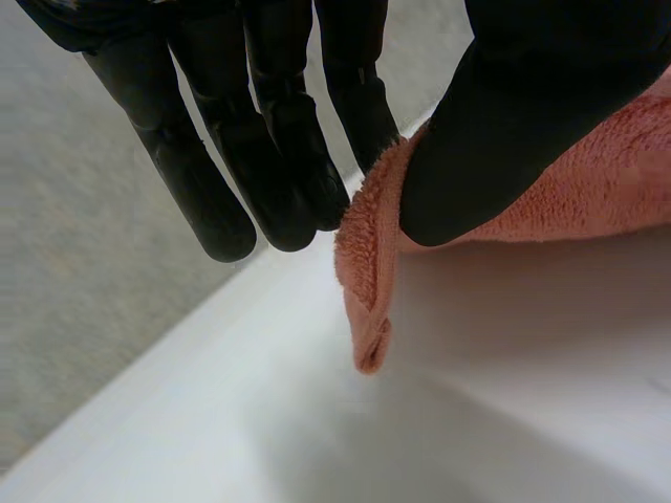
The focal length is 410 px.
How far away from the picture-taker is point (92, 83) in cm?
49.5

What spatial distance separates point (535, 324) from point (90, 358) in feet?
1.721

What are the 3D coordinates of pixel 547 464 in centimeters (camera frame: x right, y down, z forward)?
(6.8, 6.8, 13.1)

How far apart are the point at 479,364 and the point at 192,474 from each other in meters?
0.185

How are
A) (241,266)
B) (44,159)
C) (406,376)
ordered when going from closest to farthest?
(406,376)
(44,159)
(241,266)

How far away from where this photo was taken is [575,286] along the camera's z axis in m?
0.186

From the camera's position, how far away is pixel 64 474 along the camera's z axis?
367 millimetres

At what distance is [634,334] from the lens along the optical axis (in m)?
0.150

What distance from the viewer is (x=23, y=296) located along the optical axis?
1.562 ft

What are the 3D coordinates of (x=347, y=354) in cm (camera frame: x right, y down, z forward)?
(0.7, 6.1, 25.2)

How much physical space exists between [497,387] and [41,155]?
1.773 feet

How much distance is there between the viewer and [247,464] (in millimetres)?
223

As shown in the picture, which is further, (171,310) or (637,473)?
(171,310)

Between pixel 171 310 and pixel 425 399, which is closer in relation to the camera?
pixel 425 399

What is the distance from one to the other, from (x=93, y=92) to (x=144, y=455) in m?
0.425

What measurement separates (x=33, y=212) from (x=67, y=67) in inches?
6.93

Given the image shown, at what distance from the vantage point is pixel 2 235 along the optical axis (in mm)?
463

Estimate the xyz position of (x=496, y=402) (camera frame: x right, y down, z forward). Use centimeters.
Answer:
(6.3, 5.8, 16.1)

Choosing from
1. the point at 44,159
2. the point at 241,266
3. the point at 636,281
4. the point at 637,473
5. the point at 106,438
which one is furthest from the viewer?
the point at 241,266

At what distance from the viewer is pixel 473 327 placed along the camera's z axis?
0.204m

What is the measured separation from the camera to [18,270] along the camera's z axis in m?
0.472
